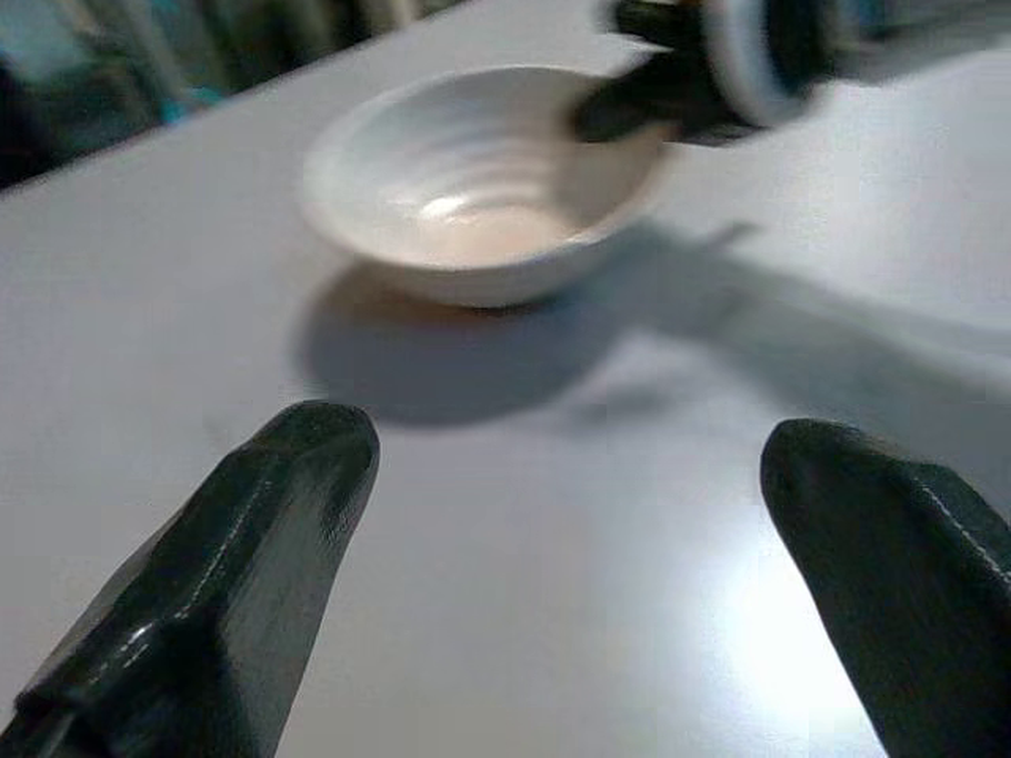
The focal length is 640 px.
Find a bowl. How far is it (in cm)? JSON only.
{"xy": [458, 185], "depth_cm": 34.2}
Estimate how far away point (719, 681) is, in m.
0.16
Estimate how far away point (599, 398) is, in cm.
24.0
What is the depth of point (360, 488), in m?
0.09
